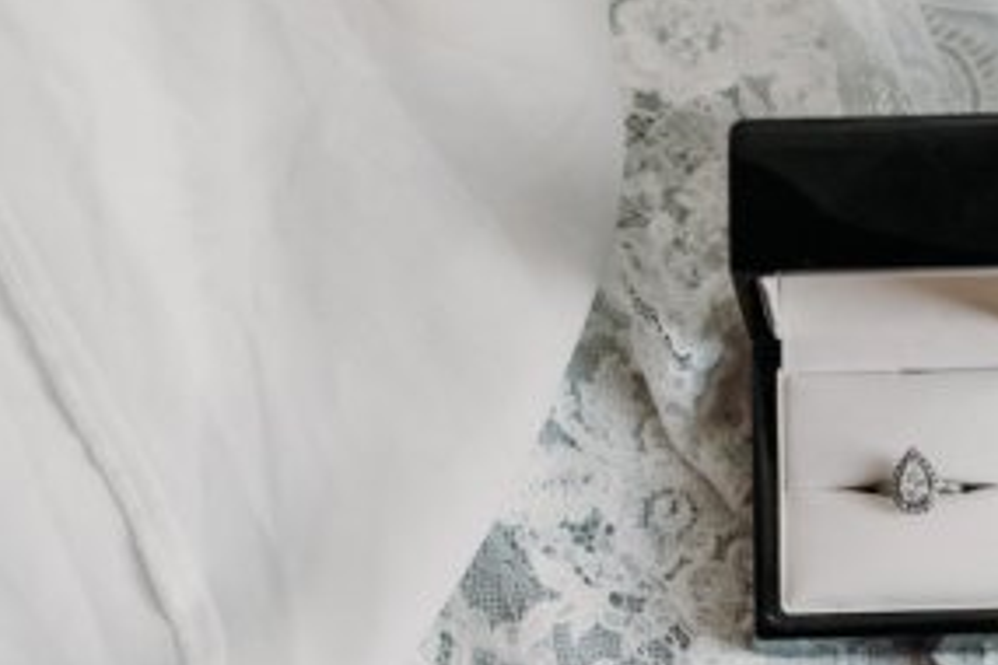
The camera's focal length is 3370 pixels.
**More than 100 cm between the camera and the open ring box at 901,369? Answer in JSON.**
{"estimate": false}

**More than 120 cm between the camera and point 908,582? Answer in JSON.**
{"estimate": false}

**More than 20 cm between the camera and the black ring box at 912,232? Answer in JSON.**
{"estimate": true}

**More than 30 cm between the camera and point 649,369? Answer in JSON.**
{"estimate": true}

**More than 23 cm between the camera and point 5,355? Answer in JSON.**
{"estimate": true}

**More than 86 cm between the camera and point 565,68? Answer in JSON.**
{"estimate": false}

